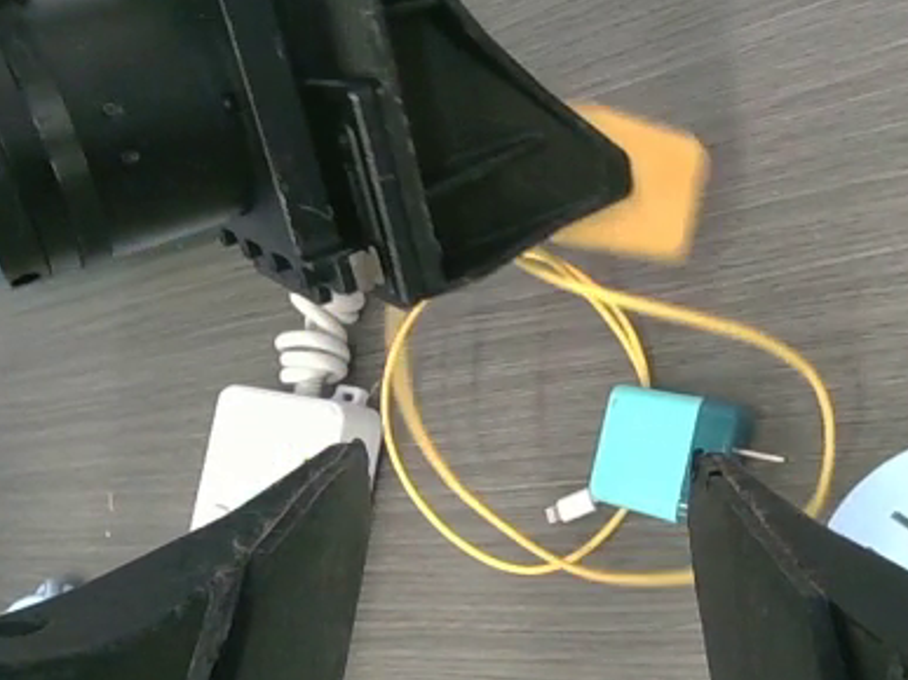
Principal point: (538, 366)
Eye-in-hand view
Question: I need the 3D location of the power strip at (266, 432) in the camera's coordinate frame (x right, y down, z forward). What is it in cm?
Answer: (-11.7, 2.8, 39.4)

